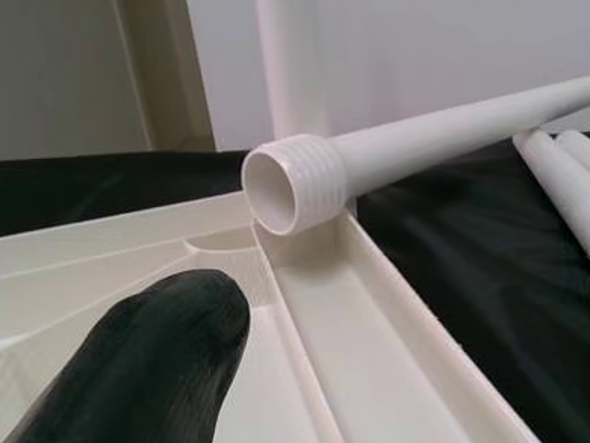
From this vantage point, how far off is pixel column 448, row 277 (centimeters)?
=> 31.0 centimeters
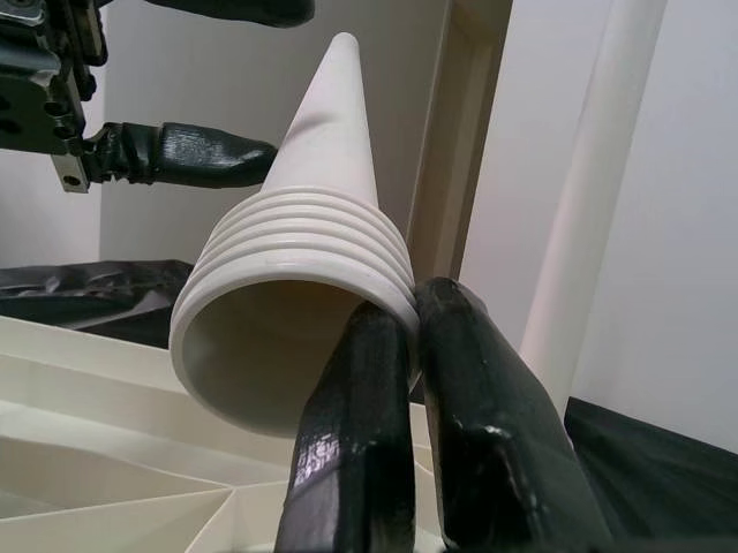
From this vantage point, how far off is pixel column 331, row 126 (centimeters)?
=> 16.3 centimeters
